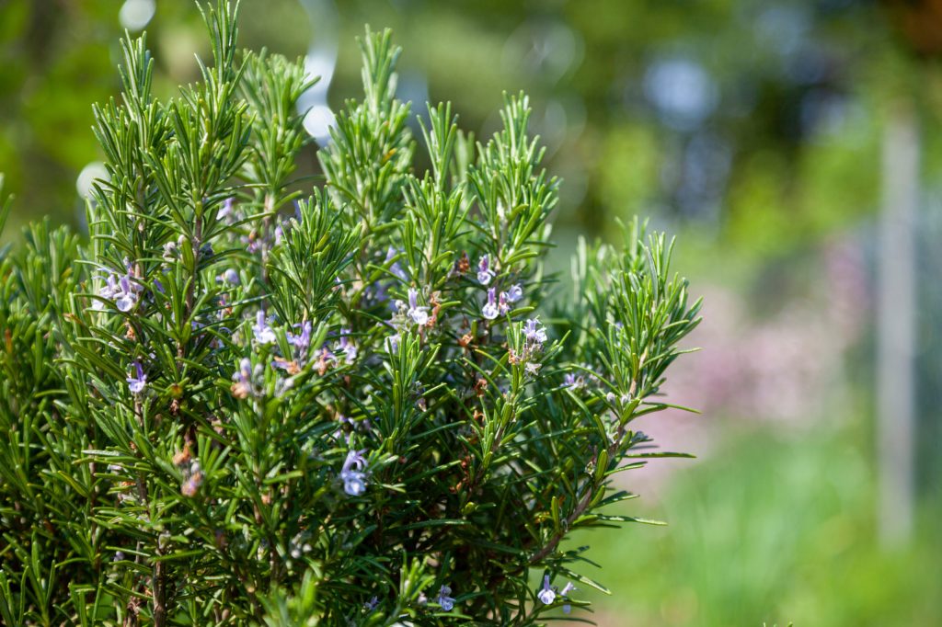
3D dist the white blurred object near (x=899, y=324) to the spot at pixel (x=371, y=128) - 7.5 feet.
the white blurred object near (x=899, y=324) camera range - 11.2 feet.
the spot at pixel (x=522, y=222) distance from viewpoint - 5.1 feet.
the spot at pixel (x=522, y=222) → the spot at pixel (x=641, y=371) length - 0.8 feet.
